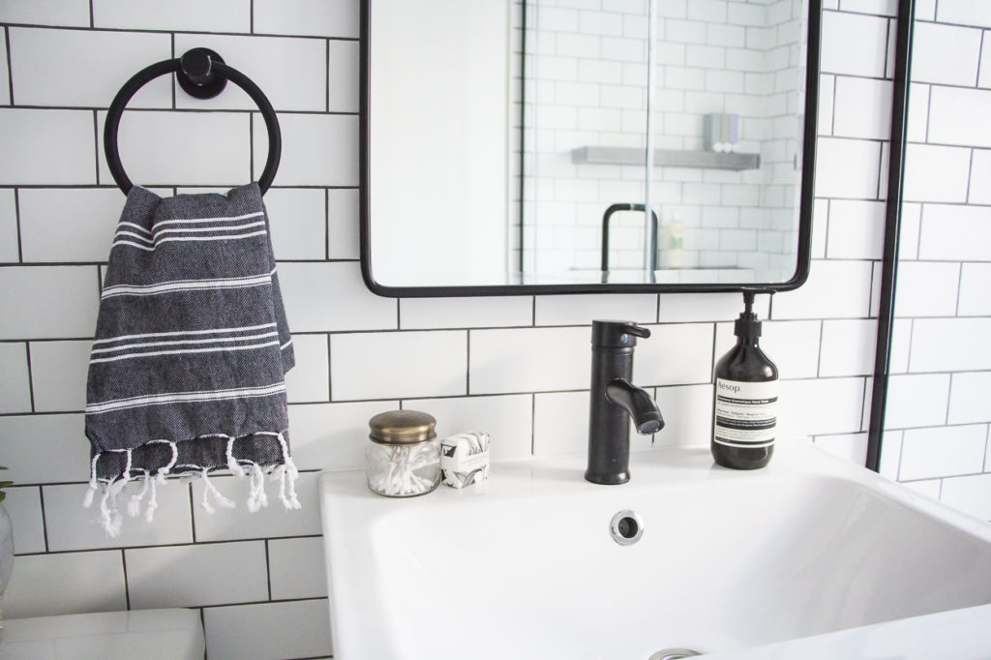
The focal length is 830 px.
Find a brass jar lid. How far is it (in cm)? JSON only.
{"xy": [402, 427], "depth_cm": 82.0}
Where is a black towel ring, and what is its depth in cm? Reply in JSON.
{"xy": [196, 84], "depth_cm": 83.7}
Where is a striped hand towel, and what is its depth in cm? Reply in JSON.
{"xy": [190, 353], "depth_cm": 74.4}
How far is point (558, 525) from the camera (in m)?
0.849
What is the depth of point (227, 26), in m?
0.843
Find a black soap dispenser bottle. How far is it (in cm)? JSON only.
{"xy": [745, 400], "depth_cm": 90.1}
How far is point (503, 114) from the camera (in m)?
0.921
